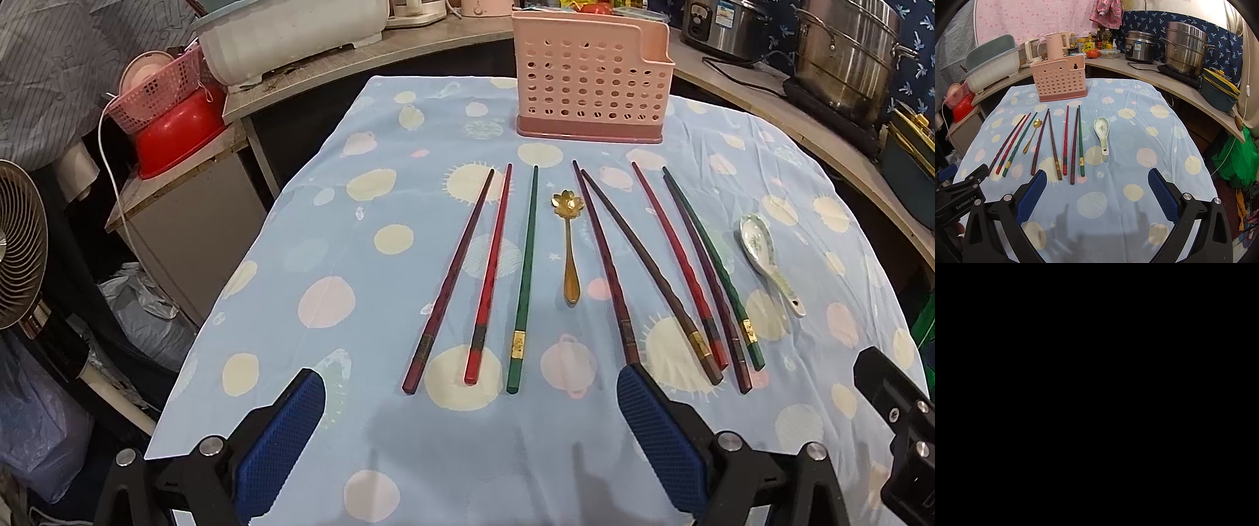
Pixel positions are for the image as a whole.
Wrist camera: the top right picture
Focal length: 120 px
[request] How far is the spot at pixel (1115, 35) from where the picture was taken, in millimeters?
[reply] 1052 mm
[request] How far back from the lens is the rice cooker seen at (1139, 49), in millimeters?
[reply] 713 mm
[request] Work out whether the steel steamer pot seen at (1186, 53) or the small gold spoon seen at (1037, 124) is the more distant one.
[reply] The steel steamer pot
[request] Find the depth of the white ceramic spoon seen at (1102, 131). I need it in millimeters.
[reply] 298 mm
[request] How far is the spot at pixel (1138, 96) located from the spot at pixel (1010, 89), in millimeters?
[reply] 636 mm
[request] Depth-wise, which is further back, the spot at pixel (1092, 45) or the pink perforated utensil holder seen at (1059, 81)?
[reply] The spot at pixel (1092, 45)
[request] Is the spot at pixel (1069, 163) more in the foreground than the spot at pixel (1138, 96)?
[reply] Yes
[request] Given 290 mm, is the spot at pixel (1053, 173) nearer the camera than that?
[reply] Yes
